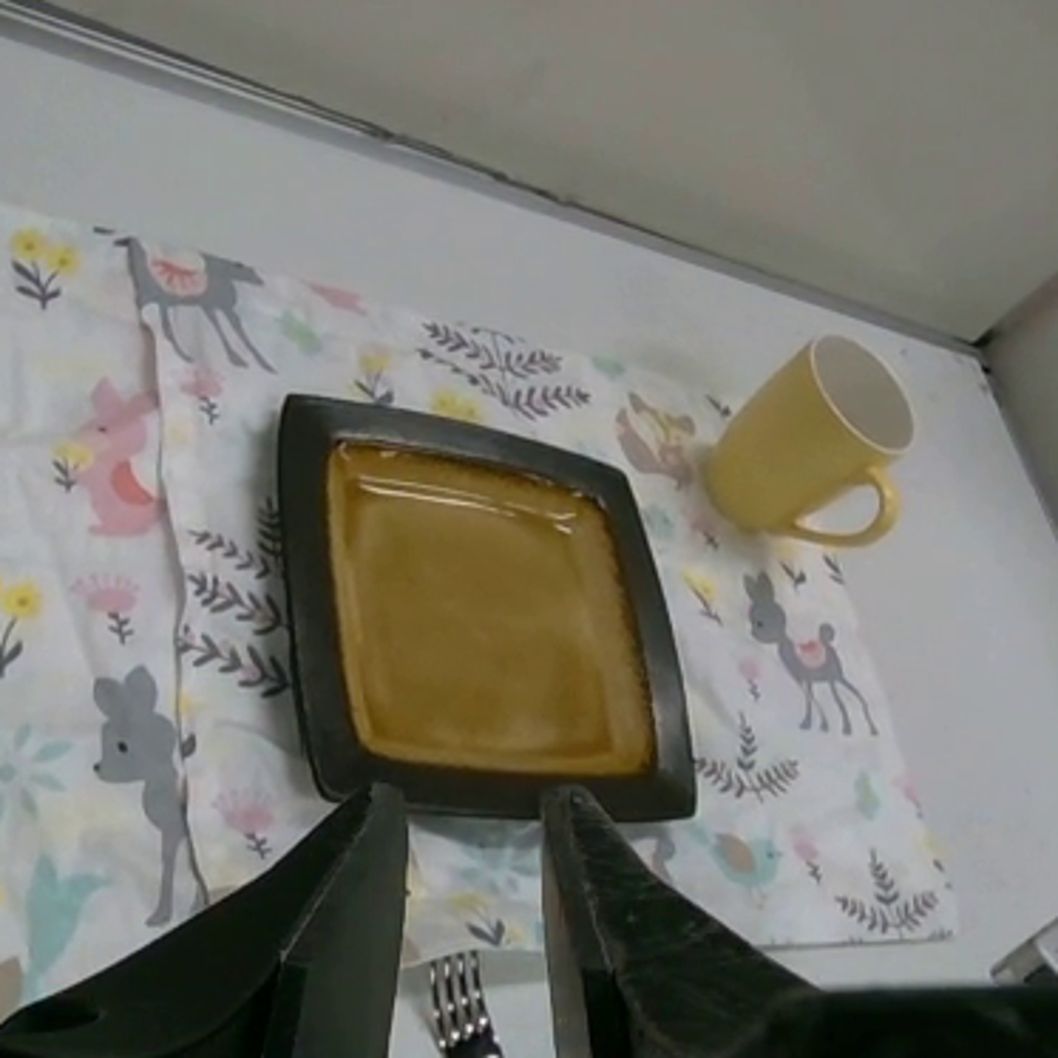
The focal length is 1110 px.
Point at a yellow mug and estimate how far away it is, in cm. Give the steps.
Location: (826, 424)
Opposite edges: (792, 533), (830, 335)
Apparent size = √((830 - 792)² + (533 - 335)²) = 202 px
Physical size ≈ 11.2 cm
Distance = focal length × physical size / apparent size = 1110 × 11.2 / 202 = 61.5 cm
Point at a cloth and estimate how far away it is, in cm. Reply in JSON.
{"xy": [43, 758], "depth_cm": 38.3}
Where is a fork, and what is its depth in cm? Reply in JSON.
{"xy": [460, 1014], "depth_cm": 42.8}
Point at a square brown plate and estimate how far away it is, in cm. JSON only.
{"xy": [486, 653], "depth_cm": 50.4}
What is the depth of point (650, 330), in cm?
69.9
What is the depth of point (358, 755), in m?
0.43
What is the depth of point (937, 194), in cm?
81.3
